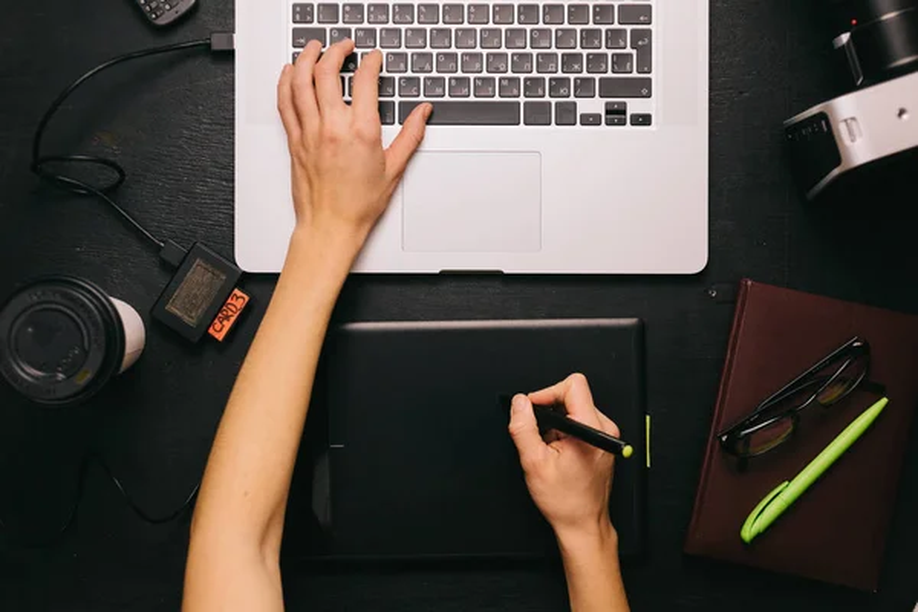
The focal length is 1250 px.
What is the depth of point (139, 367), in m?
0.979
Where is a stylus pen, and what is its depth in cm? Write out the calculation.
Location: (582, 432)
Endpoints: (533, 409), (632, 453)
Size in pixels = sqrt((632 - 533)^2 + (453 - 409)^2) = 108 px
Real size: about 7.7 cm
Distance from the camera = focal length * real size / size in pixels = 1250 * 7.7 / 108 = 89.1 cm
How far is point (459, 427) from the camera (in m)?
0.963
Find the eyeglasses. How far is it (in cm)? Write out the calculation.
Location: (799, 398)
Endpoints: (725, 450), (869, 354)
Size in pixels = sqrt((869 - 725)^2 + (450 - 354)^2) = 173 px
Real size: about 13.3 cm
Distance from the camera = focal length * real size / size in pixels = 1250 * 13.3 / 173 = 96.1 cm
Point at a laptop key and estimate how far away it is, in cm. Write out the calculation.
Location: (467, 112)
Endpoints: (398, 112), (519, 113)
Size in pixels = sqrt((519 - 398)^2 + (113 - 112)^2) = 121 px
Real size: about 9.2 cm
Distance from the camera = focal length * real size / size in pixels = 1250 * 9.2 / 121 = 95.0 cm
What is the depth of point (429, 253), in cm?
96.0
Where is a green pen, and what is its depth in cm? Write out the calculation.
Location: (807, 476)
Endpoints: (742, 537), (888, 400)
Size in pixels = sqrt((888 - 742)^2 + (537 - 400)^2) = 200 px
Real size: about 15.3 cm
Distance from the camera = focal length * real size / size in pixels = 1250 * 15.3 / 200 = 95.6 cm
